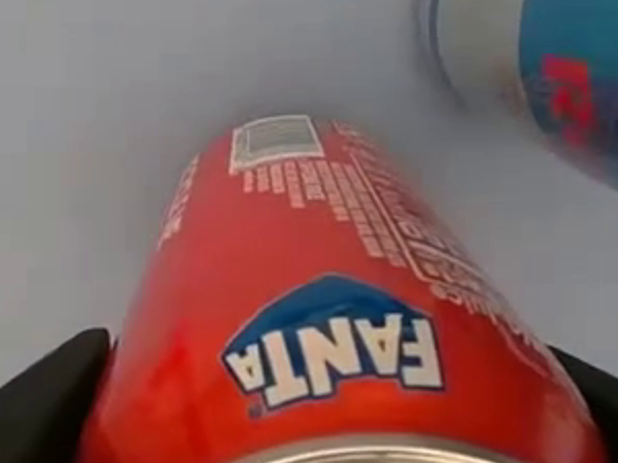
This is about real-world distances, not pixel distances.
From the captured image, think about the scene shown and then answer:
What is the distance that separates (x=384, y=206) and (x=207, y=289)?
0.104 ft

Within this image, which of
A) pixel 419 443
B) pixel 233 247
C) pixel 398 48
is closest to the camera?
pixel 419 443

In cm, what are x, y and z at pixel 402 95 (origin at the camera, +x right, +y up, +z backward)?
(2.2, 3.3, -16.6)

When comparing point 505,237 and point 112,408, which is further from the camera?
point 505,237

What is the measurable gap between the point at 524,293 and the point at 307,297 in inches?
5.09

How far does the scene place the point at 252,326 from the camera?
0.072m

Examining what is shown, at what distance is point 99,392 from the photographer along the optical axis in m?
0.082

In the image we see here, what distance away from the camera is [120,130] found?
16.3 cm

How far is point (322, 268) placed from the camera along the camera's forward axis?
7.8 cm

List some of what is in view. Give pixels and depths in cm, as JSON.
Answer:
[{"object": "red Fanta can", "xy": [351, 383], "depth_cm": 6.4}]

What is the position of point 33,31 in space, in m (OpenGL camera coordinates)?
(-0.064, 0.046, -0.153)

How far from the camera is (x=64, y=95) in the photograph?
0.159 metres

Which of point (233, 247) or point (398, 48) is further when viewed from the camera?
point (398, 48)

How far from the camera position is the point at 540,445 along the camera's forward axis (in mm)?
65

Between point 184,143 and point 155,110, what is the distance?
0.011 meters

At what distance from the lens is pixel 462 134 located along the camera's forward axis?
0.171 meters

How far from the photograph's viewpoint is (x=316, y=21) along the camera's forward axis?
0.158m

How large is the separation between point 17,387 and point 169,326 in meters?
0.023
